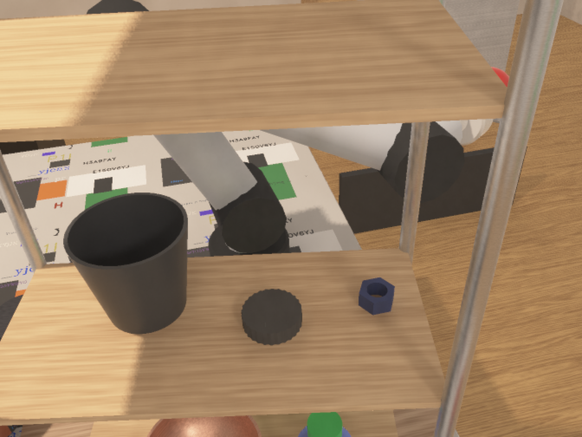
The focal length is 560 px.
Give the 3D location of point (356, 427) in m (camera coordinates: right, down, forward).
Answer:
(0.070, 0.223, 0.593)

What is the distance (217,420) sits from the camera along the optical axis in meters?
0.586

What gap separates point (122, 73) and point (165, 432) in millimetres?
413

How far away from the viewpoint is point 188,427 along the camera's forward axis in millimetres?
583

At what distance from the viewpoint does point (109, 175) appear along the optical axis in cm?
102.3

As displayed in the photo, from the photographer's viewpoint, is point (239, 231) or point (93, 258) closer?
point (93, 258)

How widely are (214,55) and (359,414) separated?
1.463 feet

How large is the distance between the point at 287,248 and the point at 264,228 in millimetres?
72

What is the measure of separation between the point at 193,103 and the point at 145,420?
1.524 ft

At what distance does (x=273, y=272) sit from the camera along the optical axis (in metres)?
0.475

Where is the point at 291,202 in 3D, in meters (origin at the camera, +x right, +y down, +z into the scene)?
(0.001, -0.027, 0.933)

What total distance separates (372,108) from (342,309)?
0.758ft

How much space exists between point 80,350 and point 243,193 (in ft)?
1.138

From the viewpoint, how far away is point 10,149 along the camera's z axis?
157.8 centimetres

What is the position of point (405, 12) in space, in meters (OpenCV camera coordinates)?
(0.070, -0.126, 0.340)

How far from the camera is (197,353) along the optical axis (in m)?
0.409

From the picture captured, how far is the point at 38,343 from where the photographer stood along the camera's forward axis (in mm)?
422

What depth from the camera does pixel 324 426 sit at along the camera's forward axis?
0.470 m

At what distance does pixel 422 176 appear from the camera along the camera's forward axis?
1.451 ft
